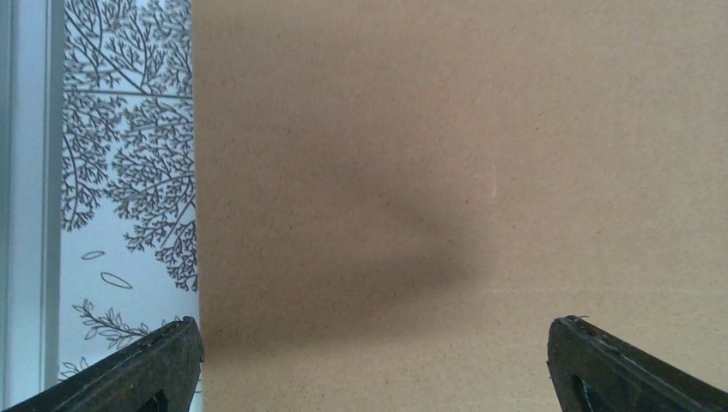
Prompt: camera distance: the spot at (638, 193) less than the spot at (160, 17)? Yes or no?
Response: No

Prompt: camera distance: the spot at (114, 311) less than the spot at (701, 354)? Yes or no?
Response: Yes

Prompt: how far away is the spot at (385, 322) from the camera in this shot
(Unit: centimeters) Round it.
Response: 12

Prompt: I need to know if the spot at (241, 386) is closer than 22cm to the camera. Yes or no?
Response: Yes

